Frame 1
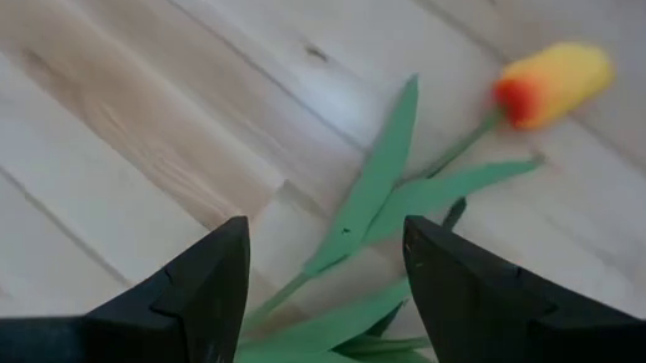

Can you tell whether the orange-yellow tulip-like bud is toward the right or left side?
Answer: right
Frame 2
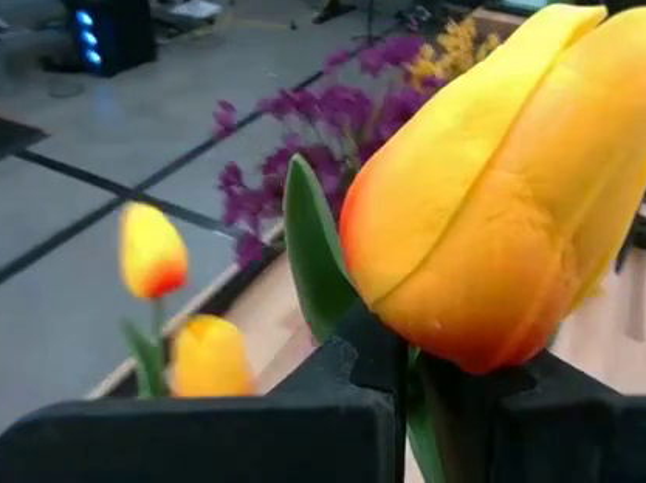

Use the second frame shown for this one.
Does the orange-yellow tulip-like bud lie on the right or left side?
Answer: left
